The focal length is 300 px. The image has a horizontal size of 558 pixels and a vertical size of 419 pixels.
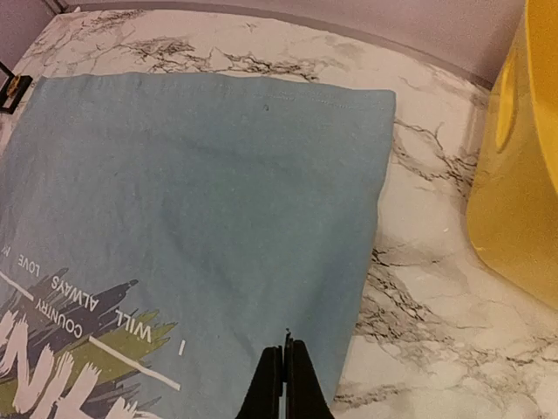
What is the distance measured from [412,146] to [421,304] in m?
0.121

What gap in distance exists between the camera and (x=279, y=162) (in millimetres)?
230

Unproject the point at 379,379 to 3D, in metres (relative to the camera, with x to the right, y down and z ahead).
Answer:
(0.074, 0.118, 0.174)

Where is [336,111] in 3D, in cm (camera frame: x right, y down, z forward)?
(5.4, -7.9, 23.6)

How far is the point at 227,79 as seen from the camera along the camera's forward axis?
10.42 inches

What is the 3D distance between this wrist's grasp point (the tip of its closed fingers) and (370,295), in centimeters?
12.0

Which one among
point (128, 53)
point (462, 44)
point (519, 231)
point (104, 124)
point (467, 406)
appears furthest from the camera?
point (128, 53)

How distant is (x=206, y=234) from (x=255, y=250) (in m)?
0.041

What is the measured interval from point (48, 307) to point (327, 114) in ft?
1.041

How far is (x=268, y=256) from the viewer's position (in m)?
0.210

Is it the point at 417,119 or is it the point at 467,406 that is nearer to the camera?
the point at 467,406

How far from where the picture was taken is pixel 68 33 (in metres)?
0.371

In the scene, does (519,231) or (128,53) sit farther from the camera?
(128,53)

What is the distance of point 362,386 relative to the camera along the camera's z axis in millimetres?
175

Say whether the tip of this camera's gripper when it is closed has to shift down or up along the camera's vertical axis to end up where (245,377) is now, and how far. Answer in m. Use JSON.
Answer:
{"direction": "down", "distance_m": 0.067}

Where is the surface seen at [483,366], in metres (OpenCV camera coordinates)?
(0.156, 0.117, 0.162)

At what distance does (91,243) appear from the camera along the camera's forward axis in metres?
0.238

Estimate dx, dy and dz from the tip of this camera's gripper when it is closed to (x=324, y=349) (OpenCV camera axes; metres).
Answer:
(0.034, 0.044, 0.091)

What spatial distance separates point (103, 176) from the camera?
10.10 inches

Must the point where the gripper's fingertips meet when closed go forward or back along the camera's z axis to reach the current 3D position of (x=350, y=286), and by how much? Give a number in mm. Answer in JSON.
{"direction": "forward", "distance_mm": 101}

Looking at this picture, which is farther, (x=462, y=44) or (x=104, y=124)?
(x=104, y=124)

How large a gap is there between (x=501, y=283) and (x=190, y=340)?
23.9cm

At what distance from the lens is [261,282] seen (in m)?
0.206

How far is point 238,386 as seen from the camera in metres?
0.185

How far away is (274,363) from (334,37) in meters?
0.291

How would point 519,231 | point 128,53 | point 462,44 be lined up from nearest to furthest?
point 519,231 < point 462,44 < point 128,53

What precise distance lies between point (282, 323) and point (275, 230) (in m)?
0.066
